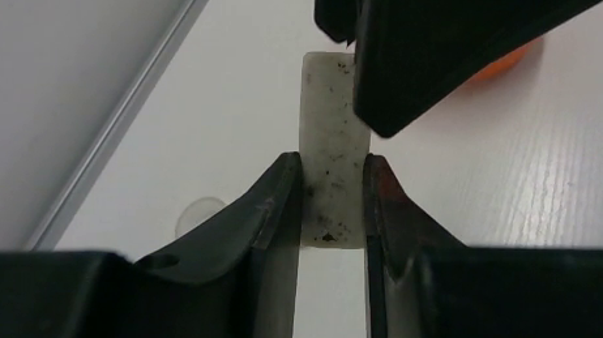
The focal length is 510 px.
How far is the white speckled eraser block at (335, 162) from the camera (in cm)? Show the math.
Real size ≈ 5.4 cm
Edge pixels: (335, 52), (335, 247)
Size in the image = 247 - 52 = 195 px
Distance = focal length * real size / size in the image = 510 * 5.4 / 195 = 14.1 cm
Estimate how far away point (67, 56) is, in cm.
52.7
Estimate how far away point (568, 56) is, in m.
0.429
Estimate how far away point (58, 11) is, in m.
0.511
